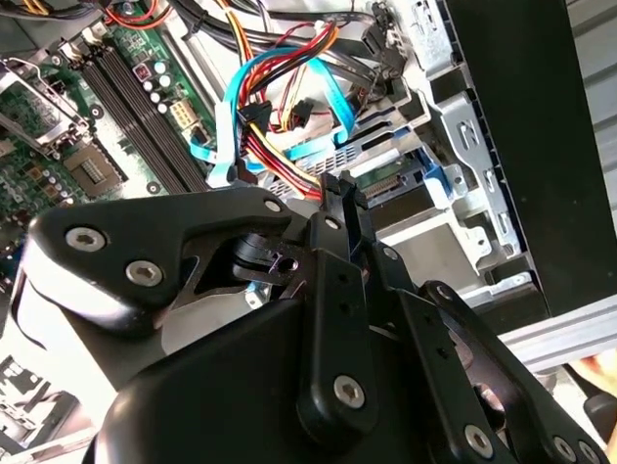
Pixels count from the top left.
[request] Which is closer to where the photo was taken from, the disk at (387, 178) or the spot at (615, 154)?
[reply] disk at (387, 178)
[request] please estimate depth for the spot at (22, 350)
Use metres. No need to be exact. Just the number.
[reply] 0.08
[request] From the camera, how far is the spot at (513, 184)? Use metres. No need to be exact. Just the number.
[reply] 0.16
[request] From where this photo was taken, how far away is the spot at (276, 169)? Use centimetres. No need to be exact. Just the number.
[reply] 16
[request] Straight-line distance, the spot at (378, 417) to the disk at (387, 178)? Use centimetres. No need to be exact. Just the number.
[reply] 13
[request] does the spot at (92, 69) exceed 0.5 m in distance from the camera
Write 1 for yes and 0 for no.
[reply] 0
